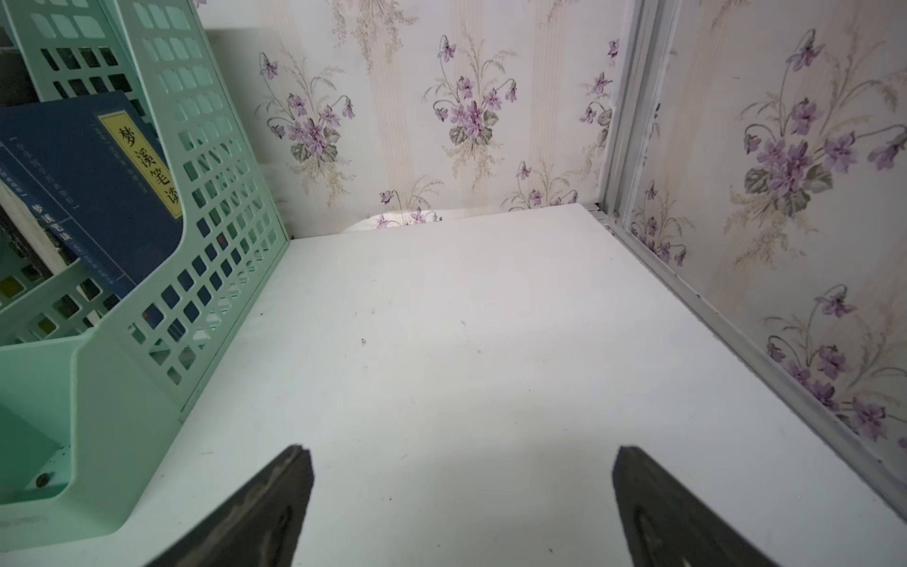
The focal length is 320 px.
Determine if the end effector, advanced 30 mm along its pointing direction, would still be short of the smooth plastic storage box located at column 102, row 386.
Yes
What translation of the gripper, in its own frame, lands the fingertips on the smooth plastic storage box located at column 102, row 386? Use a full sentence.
Measured from the fingertips in the gripper's frame, the smooth plastic storage box located at column 102, row 386 lies 8.0 in left, 1.7 in down and 2.9 in forward.
